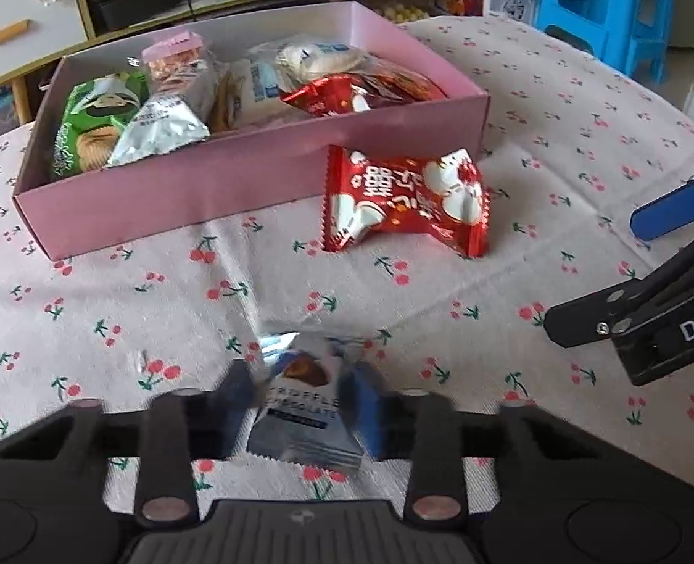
**Question:** Can you see whether pixel 647,111 or the pink box at 180,193 is farther from the camera?
**Answer:** Pixel 647,111 is further.

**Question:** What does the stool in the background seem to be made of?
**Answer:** It seems to be made of plastic.

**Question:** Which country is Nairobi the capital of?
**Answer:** Kenya

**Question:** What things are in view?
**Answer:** Snack packets, a box, a tablecloth, a stool, gripper parts

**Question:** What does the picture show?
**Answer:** A gripper is positioned near a small wrapped chocolate on a patterned tablecloth, with a box of packaged snacks behind it.

**Question:** How far away from the viewer does the red snack packet at 406,200 sit in inches?
**Answer:** Its depth is about 7.7 inches.

